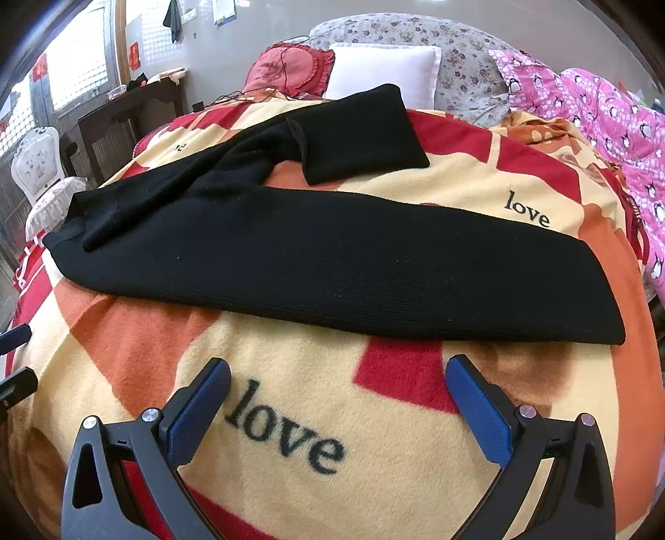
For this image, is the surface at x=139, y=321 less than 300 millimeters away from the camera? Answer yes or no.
Yes
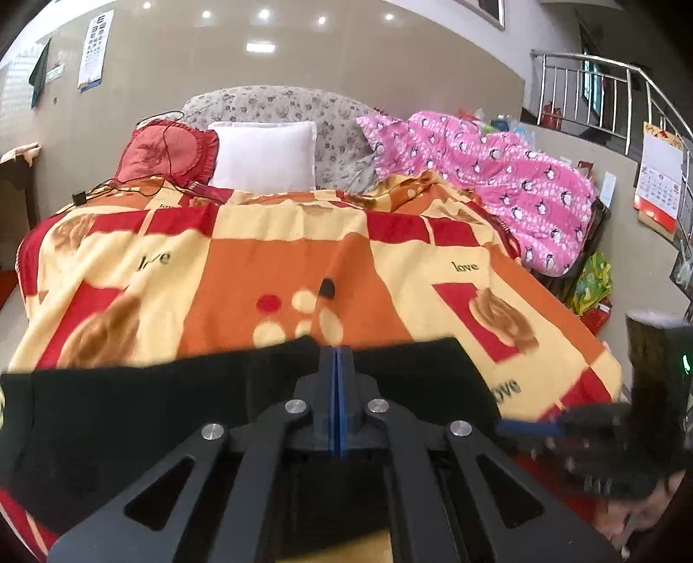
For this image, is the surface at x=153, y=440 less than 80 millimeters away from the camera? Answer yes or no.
No
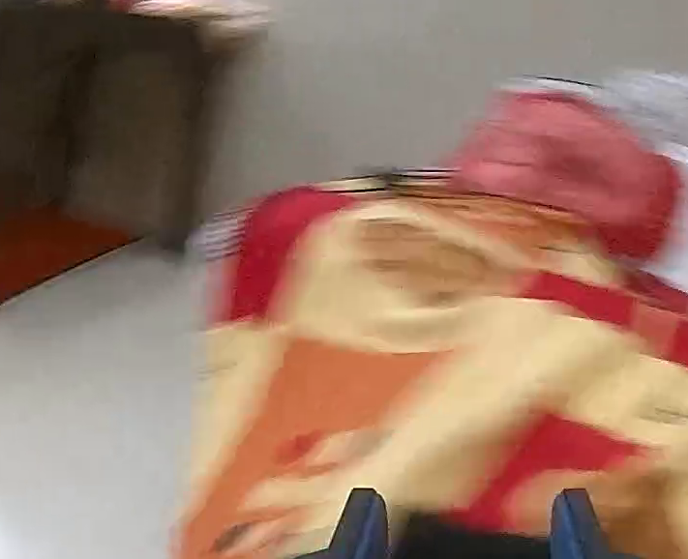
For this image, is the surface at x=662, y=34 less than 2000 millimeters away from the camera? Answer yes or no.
Yes
